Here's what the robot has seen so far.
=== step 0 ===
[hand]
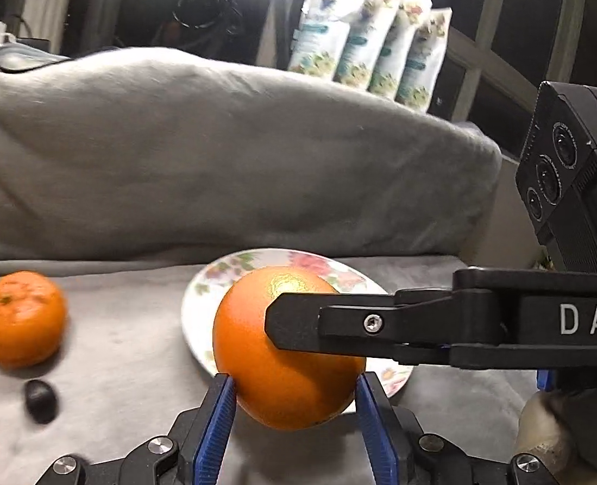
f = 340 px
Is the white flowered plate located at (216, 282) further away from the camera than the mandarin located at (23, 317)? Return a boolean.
True

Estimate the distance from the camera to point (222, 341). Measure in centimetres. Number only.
12.2

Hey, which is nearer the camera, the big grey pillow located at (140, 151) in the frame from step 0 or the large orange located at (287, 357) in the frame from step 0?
large orange

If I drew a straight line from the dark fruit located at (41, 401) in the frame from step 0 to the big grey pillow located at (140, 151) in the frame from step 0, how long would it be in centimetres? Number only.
20.0

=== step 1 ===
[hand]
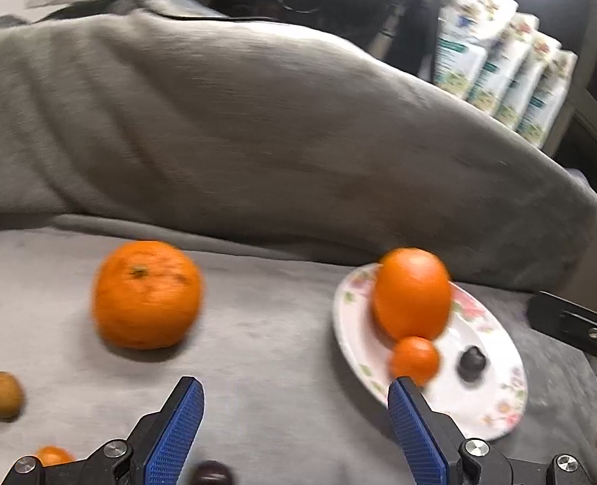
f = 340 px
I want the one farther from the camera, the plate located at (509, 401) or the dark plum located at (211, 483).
plate

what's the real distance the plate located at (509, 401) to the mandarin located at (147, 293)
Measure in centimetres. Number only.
27.0

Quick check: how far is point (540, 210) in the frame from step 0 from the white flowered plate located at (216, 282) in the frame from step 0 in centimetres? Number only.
23.3

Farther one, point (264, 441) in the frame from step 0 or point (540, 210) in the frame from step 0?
point (264, 441) in the frame from step 0

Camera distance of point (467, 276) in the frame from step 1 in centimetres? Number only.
37.5

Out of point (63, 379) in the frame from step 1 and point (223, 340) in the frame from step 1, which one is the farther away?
point (223, 340) in the frame from step 1

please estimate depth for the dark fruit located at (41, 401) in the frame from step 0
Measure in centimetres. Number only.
14.0

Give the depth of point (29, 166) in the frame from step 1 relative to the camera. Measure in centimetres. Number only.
22.5

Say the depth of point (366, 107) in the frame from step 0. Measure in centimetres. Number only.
32.1

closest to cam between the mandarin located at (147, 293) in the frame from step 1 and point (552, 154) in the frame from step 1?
mandarin located at (147, 293) in the frame from step 1

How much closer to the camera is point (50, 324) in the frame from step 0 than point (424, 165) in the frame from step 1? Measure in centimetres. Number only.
10.6

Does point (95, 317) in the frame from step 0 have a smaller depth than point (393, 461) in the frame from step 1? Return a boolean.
False

